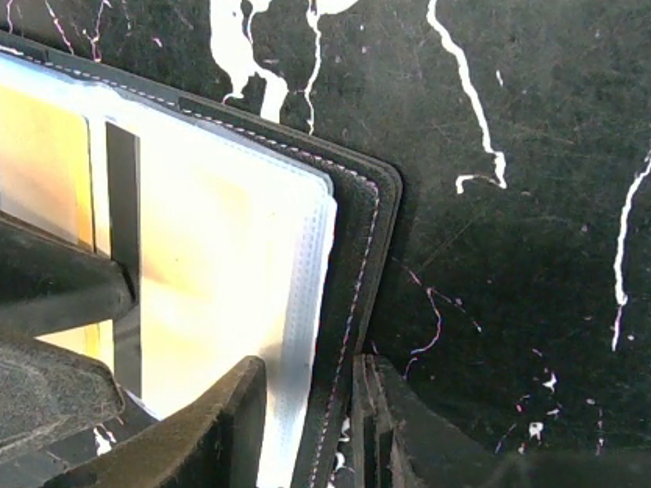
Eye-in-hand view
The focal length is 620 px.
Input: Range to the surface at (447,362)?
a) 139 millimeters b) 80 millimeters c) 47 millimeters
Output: a
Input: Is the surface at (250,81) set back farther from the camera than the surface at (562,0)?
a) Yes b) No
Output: a
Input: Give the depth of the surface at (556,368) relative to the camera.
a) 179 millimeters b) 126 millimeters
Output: b
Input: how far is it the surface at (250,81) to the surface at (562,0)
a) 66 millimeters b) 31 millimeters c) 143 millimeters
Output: a
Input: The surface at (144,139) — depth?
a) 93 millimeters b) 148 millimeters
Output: b
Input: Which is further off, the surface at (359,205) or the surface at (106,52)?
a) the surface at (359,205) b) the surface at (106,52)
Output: b
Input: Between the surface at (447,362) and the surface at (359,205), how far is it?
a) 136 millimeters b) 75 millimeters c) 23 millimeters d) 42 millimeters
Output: d
